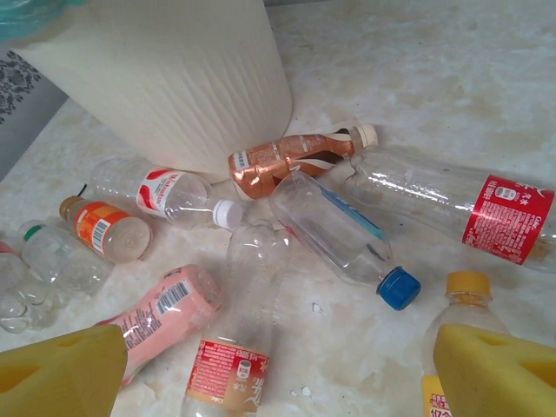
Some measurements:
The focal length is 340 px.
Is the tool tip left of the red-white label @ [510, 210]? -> Yes
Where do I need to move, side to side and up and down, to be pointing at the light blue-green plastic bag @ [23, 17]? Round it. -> 17 centimetres left, 9 centimetres up
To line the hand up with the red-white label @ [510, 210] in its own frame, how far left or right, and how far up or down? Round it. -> 17 centimetres right, 4 centimetres down
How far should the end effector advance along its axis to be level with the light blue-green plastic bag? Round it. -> About 20 centimetres
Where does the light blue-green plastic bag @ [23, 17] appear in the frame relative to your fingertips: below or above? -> Above
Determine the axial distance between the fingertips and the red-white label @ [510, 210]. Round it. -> About 16 centimetres
